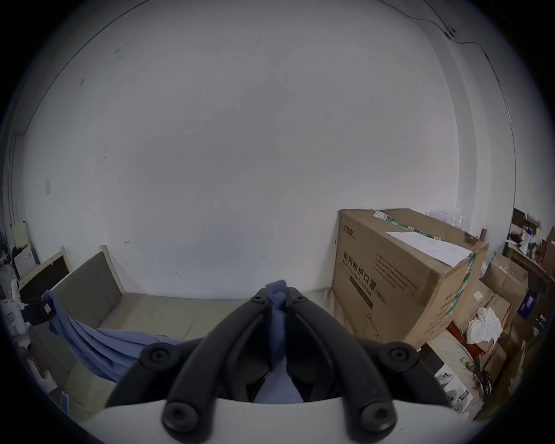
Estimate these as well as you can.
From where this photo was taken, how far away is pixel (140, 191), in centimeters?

66.5 cm

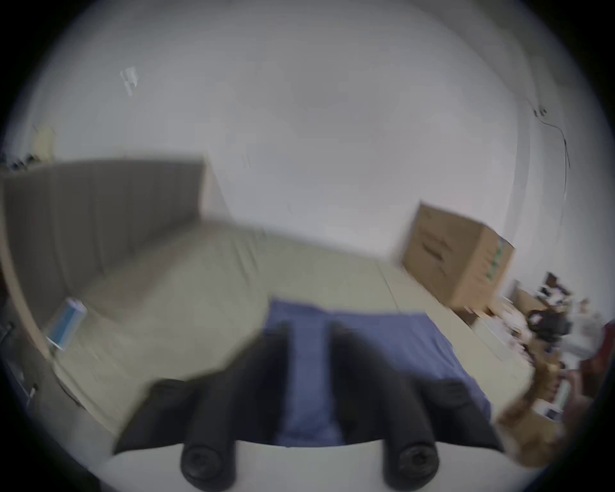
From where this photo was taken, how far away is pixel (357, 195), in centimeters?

115.6 cm

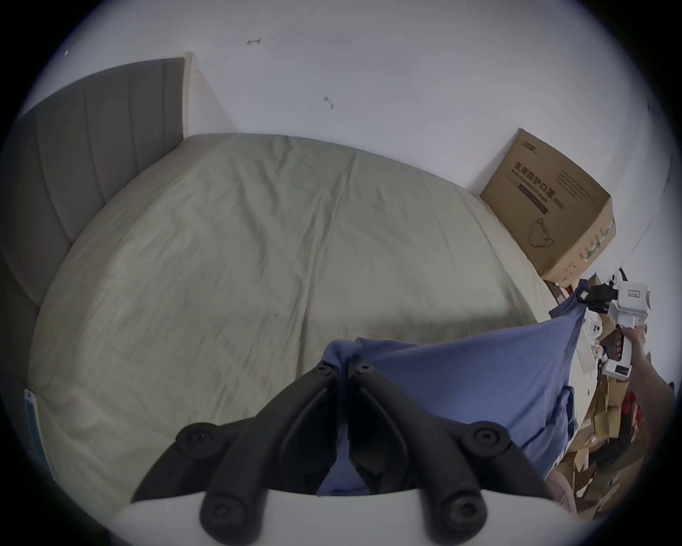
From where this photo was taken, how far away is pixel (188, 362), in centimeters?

16.2 cm

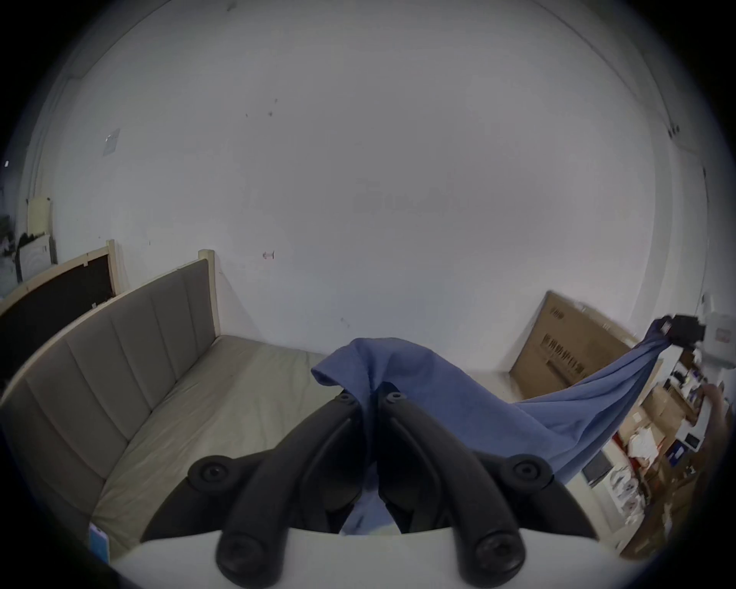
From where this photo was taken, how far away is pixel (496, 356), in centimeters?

96.0 cm

